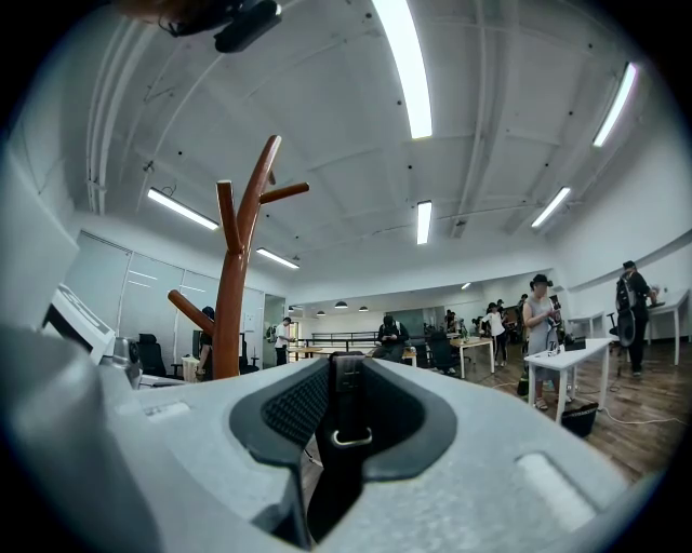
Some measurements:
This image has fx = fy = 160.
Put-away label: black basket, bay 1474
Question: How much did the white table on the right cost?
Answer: Can't tell from the photo

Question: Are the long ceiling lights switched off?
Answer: No, the ceiling lights are on.

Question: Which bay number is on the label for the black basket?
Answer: The label says the black basket goes in bay 1474.

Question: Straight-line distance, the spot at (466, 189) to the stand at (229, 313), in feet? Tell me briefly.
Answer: Close to 11.8 feet.

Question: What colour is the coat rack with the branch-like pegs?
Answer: Reddish brown

